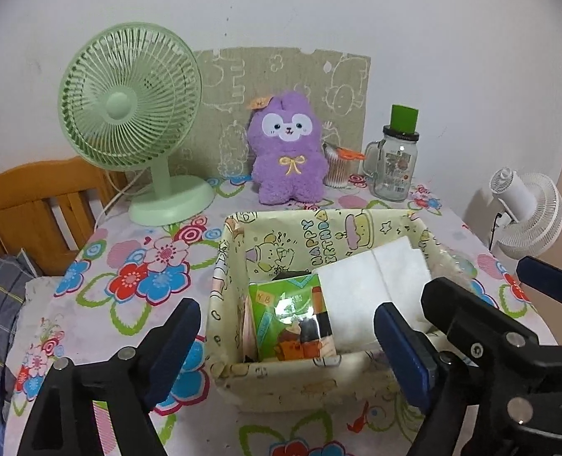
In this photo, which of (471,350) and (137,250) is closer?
(471,350)

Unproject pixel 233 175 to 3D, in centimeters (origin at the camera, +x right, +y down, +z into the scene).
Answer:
(-10.6, -11.8, 56.1)

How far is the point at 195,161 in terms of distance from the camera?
1.756 feet

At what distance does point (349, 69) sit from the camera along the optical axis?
45.2 centimetres

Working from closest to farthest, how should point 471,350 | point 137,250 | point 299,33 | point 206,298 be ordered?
1. point 471,350
2. point 206,298
3. point 137,250
4. point 299,33

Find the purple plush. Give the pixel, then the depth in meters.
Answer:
(287, 150), 0.422 meters

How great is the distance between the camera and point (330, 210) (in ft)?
0.797

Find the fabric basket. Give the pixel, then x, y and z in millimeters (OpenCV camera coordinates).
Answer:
(304, 387), at (13, 90, 123)

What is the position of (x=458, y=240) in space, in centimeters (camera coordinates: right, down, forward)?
(30.9, 2.0, 36.7)

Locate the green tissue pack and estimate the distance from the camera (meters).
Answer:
(289, 323), 0.166 meters

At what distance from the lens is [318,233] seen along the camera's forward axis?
25.0 cm

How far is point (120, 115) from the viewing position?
251 mm

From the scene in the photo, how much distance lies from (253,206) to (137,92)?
0.891 ft

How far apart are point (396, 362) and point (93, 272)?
1.266 feet

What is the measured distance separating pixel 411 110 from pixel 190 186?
17.15 inches

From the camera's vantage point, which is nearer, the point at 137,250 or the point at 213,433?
the point at 213,433

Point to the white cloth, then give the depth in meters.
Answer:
[370,296], 0.172 meters

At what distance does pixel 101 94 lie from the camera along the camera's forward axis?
230 mm

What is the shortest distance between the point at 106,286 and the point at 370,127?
591 mm

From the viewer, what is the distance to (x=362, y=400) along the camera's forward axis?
0.177m

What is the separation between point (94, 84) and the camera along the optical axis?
222 mm
